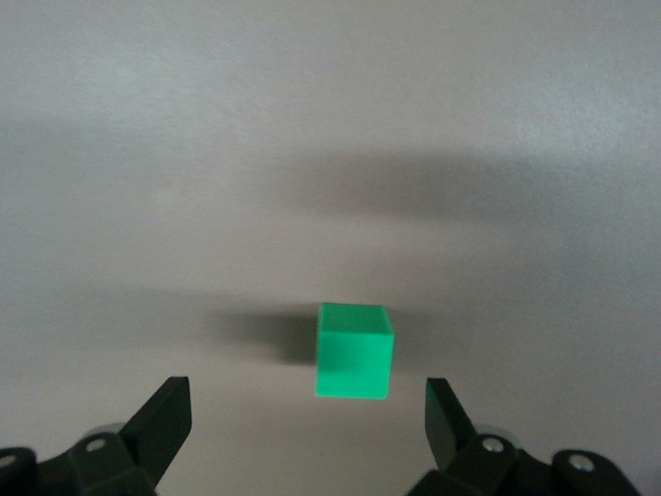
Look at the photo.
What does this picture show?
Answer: A green cube sits on a plain greyish surface in front of the two open black fingers of a gripper.
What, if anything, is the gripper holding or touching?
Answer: Nothing; its jaws are open.
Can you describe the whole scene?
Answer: A single green block rests on a smooth, pale grey surface, with soft shadows spread across it. Two black gripper fingers with visible screw heads reach in from the bottom left and bottom right corners. The rest of the surface is empty.
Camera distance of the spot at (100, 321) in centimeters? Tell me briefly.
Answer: Close to 21.6 cm.
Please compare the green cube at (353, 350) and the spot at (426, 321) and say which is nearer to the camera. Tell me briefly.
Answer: The green cube at (353, 350) is nearer.
